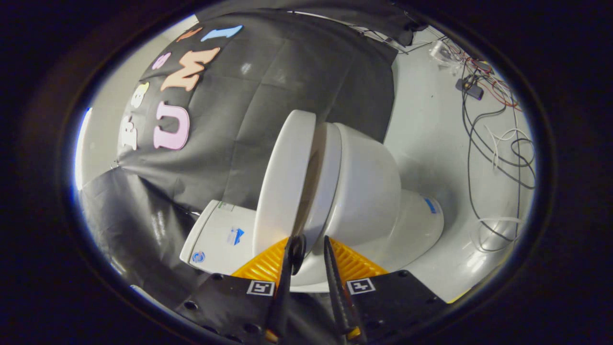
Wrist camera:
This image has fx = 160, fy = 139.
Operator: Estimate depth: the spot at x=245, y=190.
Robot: It's about 76.8 centimetres away.
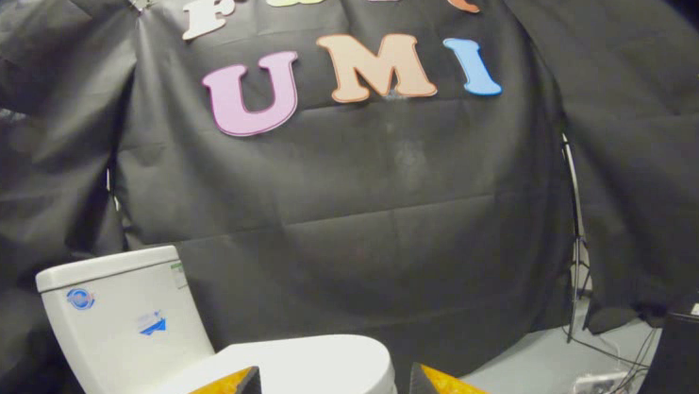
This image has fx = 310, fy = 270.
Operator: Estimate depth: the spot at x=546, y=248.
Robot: It's about 91.2 centimetres away.
